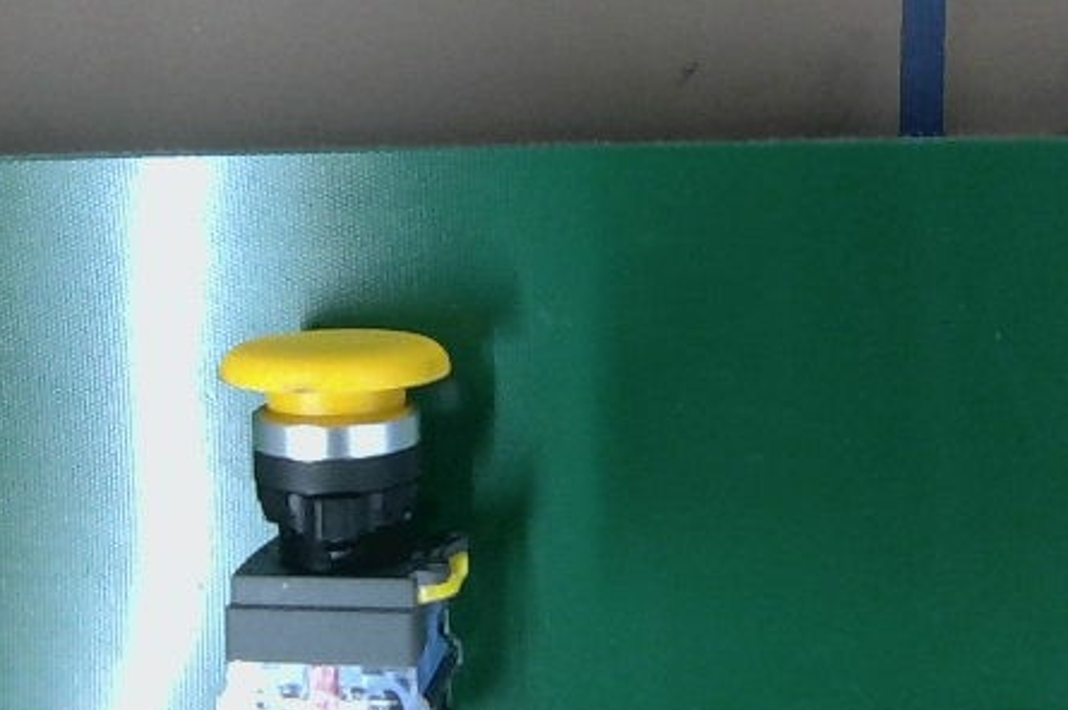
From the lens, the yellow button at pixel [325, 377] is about 18.6 cm away.
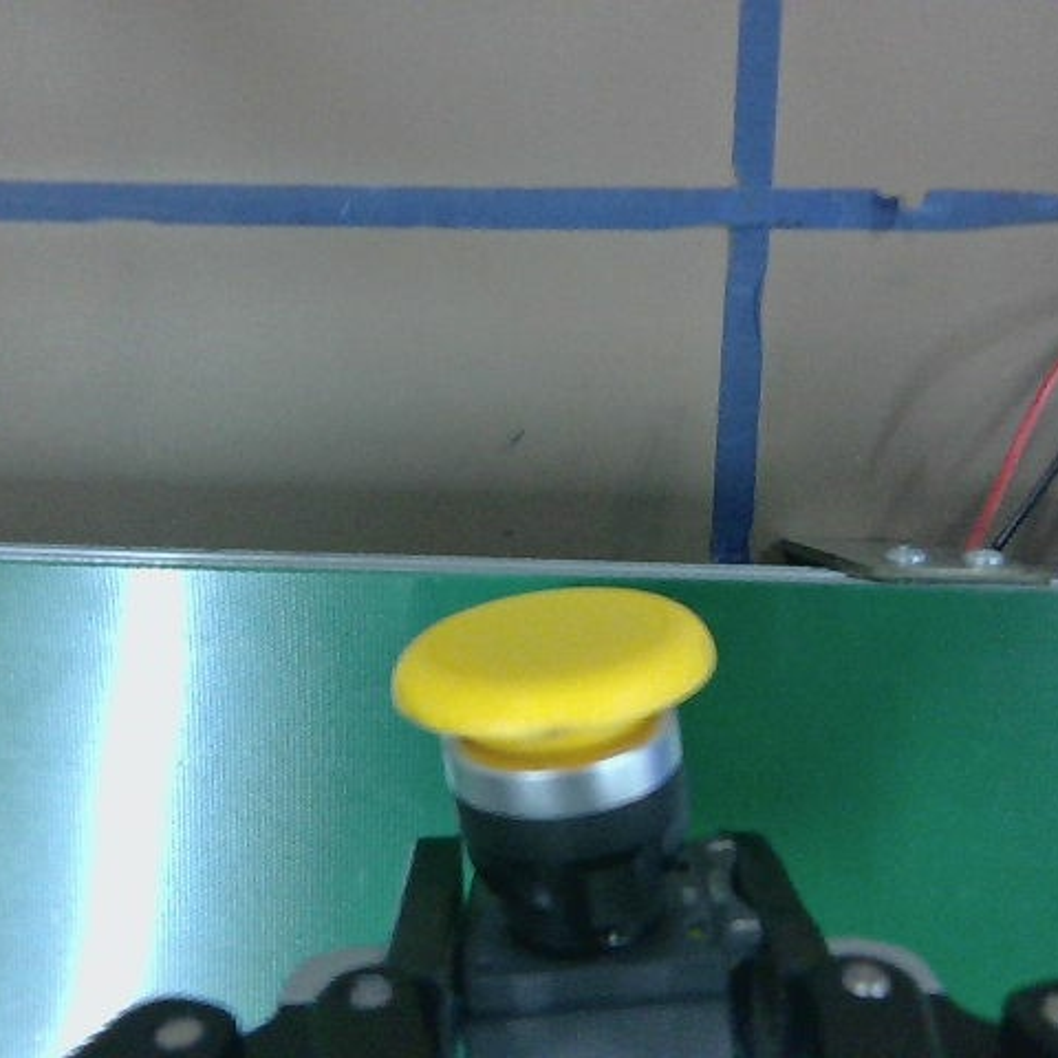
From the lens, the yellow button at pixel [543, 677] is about 13.0 cm away.
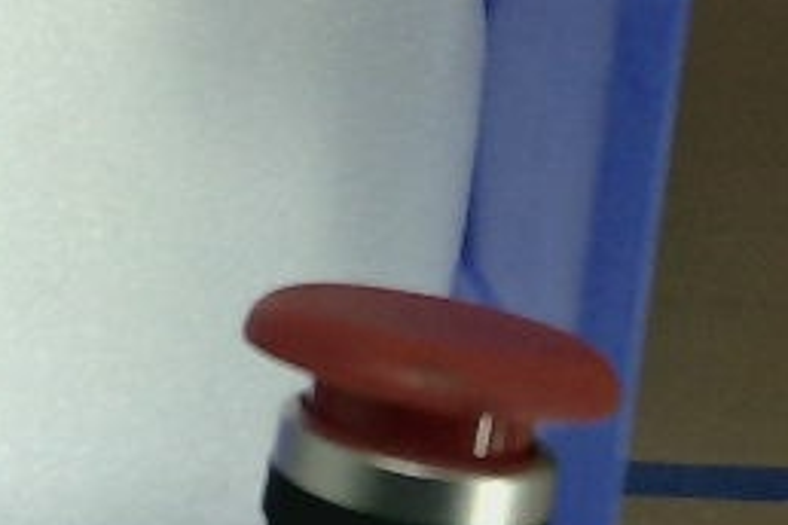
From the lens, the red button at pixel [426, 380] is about 14.4 cm away.
